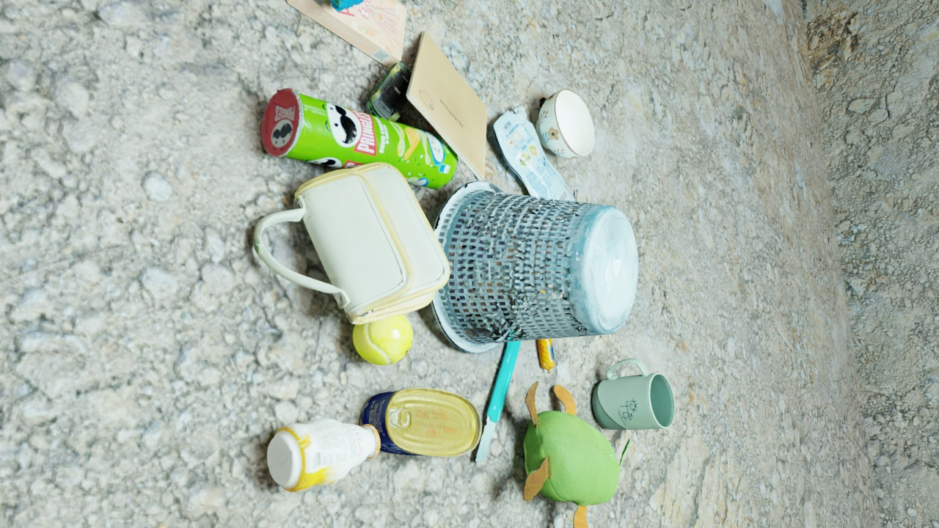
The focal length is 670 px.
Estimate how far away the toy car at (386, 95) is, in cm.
83.8
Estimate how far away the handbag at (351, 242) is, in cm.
69.6
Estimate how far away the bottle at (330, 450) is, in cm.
65.5
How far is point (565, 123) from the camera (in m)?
1.070
